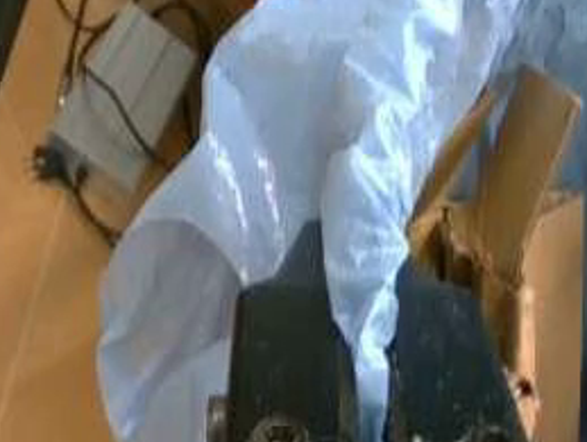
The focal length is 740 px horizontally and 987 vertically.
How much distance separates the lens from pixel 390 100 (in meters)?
0.122

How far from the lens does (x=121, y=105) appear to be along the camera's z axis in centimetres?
108.3

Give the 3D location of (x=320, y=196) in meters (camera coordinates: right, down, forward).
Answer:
(0.005, -0.003, 0.132)

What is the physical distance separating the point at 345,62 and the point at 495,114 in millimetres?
65

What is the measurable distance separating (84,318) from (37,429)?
0.132 m

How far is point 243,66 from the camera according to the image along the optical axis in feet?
0.480

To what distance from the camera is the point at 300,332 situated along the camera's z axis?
11.0cm

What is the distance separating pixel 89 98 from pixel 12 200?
6.18 inches

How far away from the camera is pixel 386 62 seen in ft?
0.406

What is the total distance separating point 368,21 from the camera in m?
0.129

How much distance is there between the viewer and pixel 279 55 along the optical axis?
142 millimetres

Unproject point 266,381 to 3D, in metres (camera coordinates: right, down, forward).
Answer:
(-0.004, 0.017, 0.102)

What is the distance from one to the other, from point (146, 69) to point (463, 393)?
3.557 ft

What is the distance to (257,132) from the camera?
0.143m

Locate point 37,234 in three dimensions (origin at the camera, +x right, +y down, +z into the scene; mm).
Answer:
(-350, 15, 999)

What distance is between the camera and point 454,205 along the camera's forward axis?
0.177 meters
